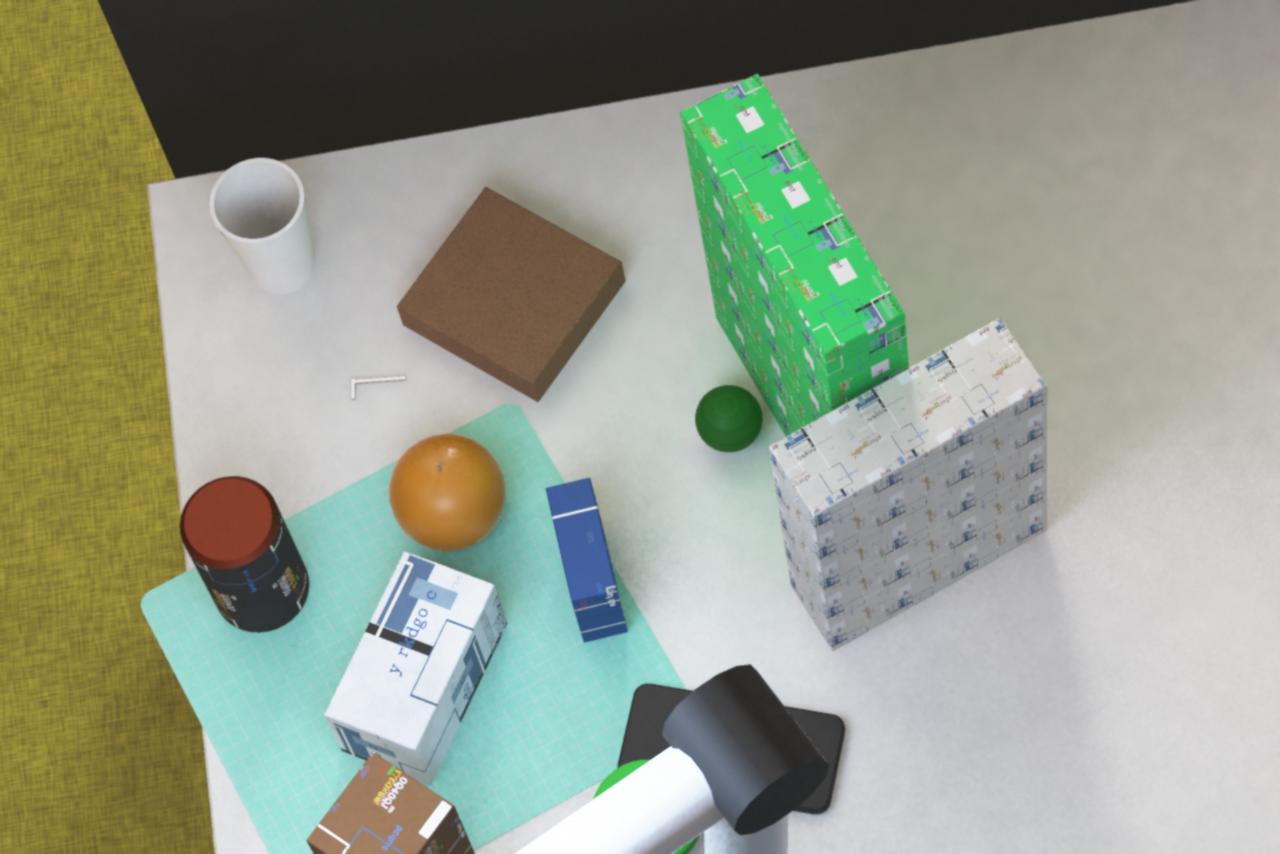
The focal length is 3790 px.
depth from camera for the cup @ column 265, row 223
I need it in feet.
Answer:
8.8 feet.
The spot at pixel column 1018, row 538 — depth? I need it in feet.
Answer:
8.3 feet.
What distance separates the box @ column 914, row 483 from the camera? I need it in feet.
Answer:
7.7 feet.
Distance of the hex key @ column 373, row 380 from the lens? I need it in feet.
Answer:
8.7 feet.
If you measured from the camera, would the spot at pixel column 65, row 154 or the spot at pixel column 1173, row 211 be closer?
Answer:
The spot at pixel column 1173, row 211.
